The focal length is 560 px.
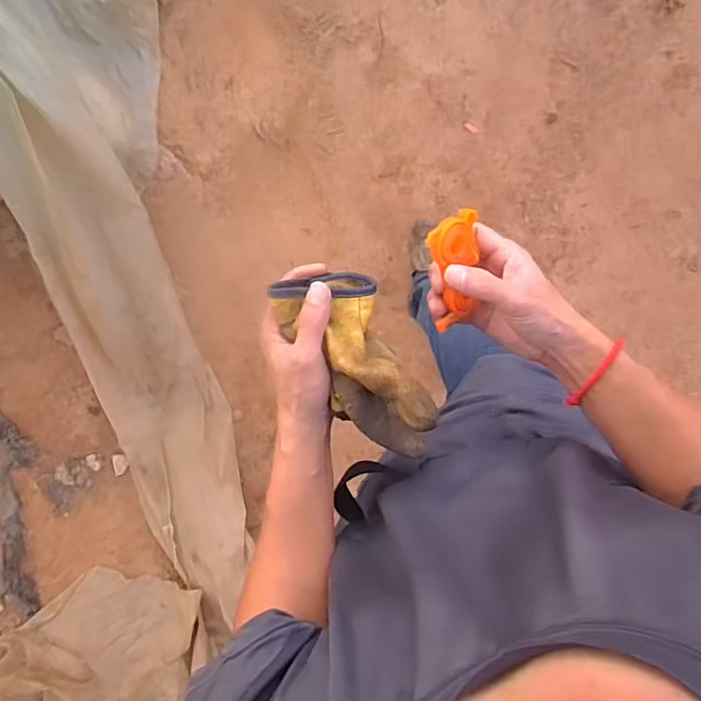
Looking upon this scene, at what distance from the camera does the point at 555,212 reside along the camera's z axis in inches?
55.00

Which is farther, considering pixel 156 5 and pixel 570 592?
pixel 156 5

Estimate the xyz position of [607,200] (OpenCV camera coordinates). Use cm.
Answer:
(63.3, -36.9, 137.3)

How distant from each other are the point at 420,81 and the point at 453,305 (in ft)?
3.751

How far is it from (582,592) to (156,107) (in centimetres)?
146.8

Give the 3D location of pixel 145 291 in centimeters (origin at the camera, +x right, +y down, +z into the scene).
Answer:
(-49.9, -14.2, 135.3)

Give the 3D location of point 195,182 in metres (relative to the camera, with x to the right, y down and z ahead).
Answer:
(-0.397, -0.430, 1.423)

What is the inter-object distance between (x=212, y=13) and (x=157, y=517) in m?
1.295

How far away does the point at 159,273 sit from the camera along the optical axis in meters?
1.366

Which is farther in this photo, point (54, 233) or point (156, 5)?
point (156, 5)

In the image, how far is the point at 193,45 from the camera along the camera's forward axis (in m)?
1.415

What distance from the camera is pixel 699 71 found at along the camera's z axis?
1.361 metres

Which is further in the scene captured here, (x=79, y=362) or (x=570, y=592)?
(x=79, y=362)

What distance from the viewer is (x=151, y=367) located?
4.611 ft

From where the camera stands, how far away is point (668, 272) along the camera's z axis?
1379mm

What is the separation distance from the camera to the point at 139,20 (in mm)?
1363

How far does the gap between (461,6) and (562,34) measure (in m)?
0.259

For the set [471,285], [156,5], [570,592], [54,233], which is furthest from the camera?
[156,5]

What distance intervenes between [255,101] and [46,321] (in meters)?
0.779

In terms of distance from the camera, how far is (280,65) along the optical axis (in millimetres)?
1445

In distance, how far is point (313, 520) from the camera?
1.500 ft

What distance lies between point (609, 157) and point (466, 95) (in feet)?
1.259

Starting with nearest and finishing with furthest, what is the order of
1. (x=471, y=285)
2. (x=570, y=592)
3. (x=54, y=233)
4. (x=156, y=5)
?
(x=570, y=592)
(x=471, y=285)
(x=54, y=233)
(x=156, y=5)
